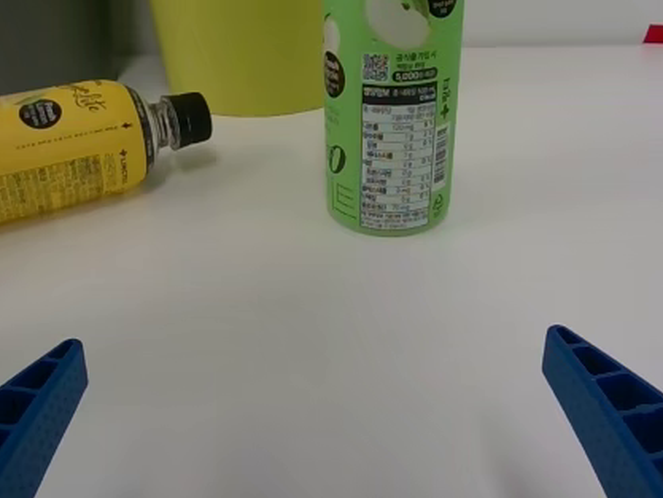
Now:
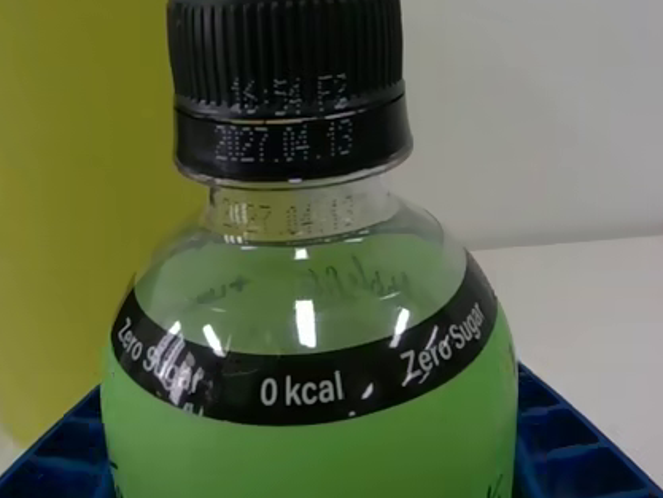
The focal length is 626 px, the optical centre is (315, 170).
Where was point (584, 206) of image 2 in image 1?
[579, 19]
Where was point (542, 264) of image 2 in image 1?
[541, 55]
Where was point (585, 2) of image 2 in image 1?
out of view
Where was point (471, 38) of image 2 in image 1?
out of view
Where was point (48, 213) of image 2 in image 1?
out of view
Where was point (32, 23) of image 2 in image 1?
out of view
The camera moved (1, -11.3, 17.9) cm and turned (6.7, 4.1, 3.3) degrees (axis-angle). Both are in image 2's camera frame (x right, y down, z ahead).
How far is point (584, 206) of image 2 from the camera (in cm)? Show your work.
Same point in image 1: (579, 19)
Lens distortion: small
Corrected for the turn = (579, 19) rotated by (-6.7, -4.1, -3.3) degrees = (516, 85)
Shift in y = 85 - 206 = -121 px
Pixels from centre = 85 - 170 = -85 px
Depth = (focal length × move down - pixels from centre × move ahead) / shift = (626 × (-11.3) - (-85) × 17.9) / (-121) = (-7073.8 - (-1521.5)) / (-121) = -5552.3 / (-121) = 45.9 cm
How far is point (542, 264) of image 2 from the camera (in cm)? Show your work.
Same point in image 1: (541, 55)
Lens distortion: small
Corrected for the turn = (541, 55) rotated by (-6.7, -4.1, -3.3) degrees = (484, 120)
Shift in y = 120 - 264 = -144 px
Pixels from centre = 120 - 170 = -50 px
Depth = (focal length × move down - pixels from centre × move ahead) / shift = (626 × (-11.3) - (-50) × 17.9) / (-144) = (-7073.8 - (-895)) / (-144) = -6178.8 / (-144) = 42.9 cm
